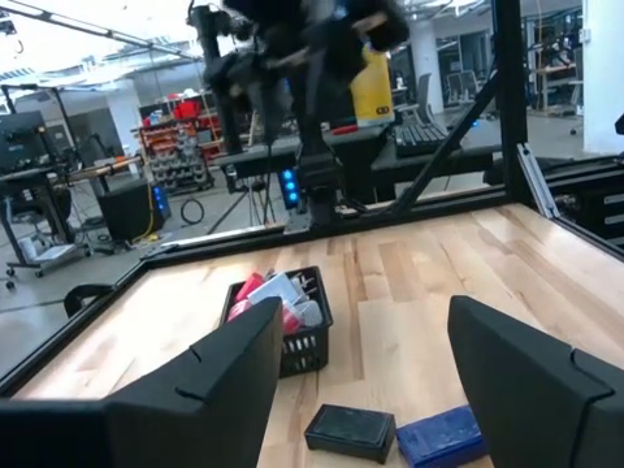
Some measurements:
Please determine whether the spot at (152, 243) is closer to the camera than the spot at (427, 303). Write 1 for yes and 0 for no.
0
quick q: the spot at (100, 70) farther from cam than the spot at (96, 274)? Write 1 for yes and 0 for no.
1
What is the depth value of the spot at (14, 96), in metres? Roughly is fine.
4.3 m.
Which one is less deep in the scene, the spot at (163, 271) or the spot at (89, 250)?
The spot at (163, 271).
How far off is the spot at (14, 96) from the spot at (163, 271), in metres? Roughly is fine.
4.7 m.
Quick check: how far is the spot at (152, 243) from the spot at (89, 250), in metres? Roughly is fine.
0.7 m.
